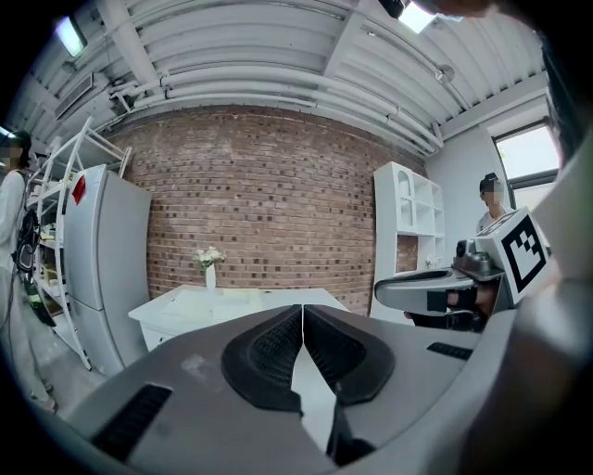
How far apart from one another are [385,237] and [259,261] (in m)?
1.13

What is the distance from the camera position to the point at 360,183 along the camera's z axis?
1.35m

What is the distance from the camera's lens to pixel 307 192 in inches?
47.39

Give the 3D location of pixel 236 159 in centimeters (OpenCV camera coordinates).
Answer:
(-54.1, -67.0, 106.6)

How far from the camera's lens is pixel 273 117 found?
1.15 metres

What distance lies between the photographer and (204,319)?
0.53 meters

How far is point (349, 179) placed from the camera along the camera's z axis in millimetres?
1315

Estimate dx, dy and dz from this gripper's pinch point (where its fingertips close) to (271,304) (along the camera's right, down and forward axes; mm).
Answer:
(-182, 371, 698)

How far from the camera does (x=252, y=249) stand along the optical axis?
1.08m

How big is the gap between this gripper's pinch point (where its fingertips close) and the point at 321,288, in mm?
1141

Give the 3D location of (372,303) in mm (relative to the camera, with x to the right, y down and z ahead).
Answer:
(752, 699, 1272)

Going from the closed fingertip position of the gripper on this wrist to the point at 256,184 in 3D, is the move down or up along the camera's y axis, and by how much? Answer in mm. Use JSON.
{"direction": "up", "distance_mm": 490}

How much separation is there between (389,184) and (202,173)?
65.31 inches

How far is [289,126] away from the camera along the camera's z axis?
1187mm

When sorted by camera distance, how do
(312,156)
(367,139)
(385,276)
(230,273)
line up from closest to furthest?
(230,273) → (385,276) → (312,156) → (367,139)

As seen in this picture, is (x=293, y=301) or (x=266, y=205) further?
(x=266, y=205)

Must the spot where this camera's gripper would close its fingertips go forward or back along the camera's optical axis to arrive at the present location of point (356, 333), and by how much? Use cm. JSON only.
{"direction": "back", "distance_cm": 5.4}

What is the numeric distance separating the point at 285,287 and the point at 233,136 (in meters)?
1.43

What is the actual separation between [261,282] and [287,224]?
1.726ft

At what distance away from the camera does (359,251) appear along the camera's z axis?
130.6cm

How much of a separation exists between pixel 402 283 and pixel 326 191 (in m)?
1.23

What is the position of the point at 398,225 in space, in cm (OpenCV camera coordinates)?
(84.9, -8.9, 104.7)

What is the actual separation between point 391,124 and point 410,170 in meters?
0.61

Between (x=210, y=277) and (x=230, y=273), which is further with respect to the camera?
(x=230, y=273)

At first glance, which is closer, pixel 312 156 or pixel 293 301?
pixel 293 301

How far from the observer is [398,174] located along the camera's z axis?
3.635 feet

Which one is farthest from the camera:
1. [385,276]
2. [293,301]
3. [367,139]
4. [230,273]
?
[367,139]
